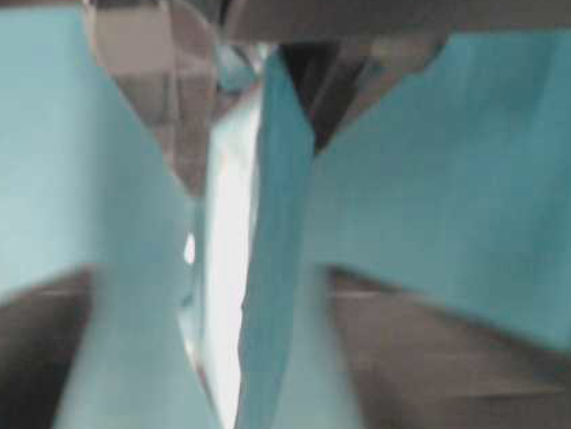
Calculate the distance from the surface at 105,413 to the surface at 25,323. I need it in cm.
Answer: Approx. 24 centimetres
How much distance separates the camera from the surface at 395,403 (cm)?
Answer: Approx. 11 centimetres
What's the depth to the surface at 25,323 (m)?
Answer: Approx. 0.12 metres
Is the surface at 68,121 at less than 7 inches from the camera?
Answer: No
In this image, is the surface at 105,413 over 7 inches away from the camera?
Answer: Yes
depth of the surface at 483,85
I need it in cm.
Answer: Approx. 31 centimetres
